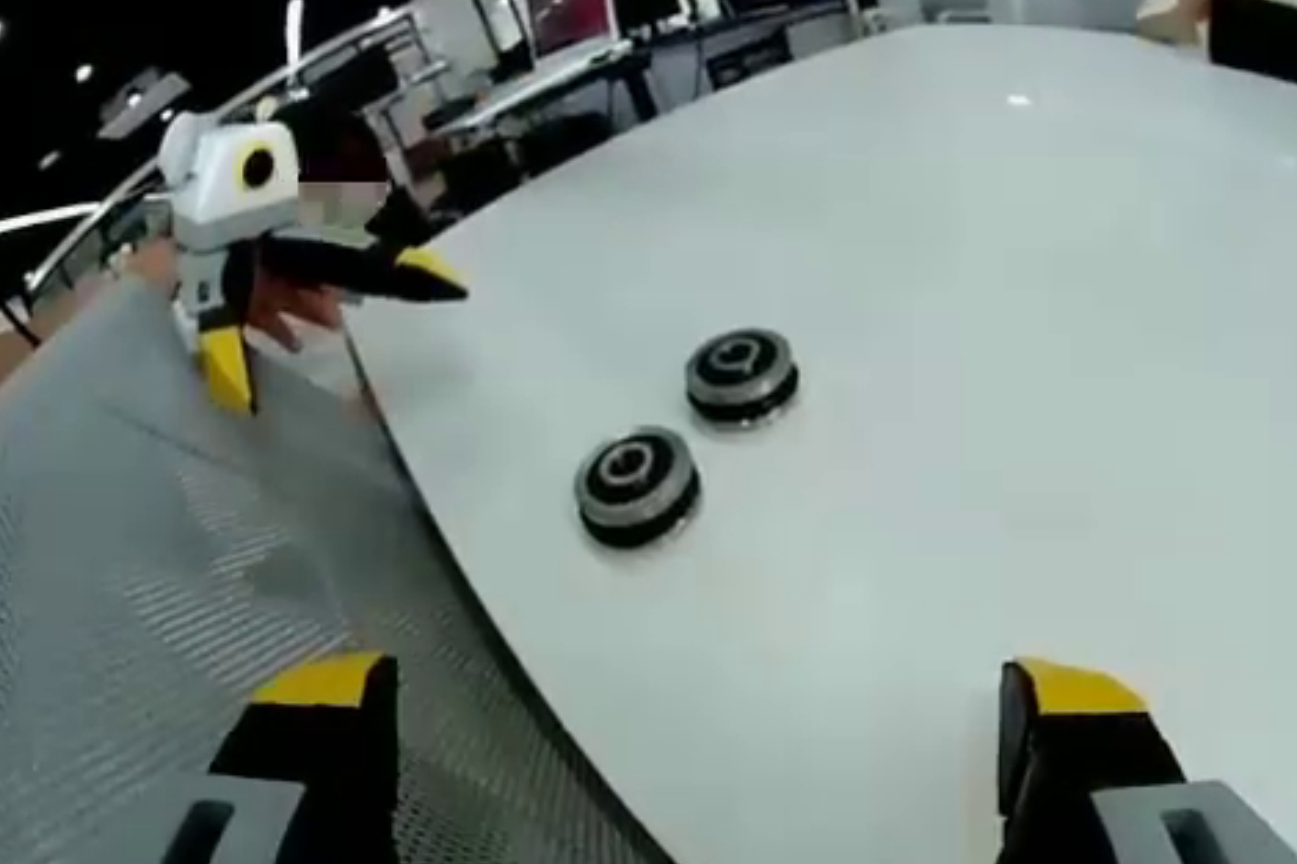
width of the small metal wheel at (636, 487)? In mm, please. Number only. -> 40
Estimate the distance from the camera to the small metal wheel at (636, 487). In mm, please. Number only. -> 186
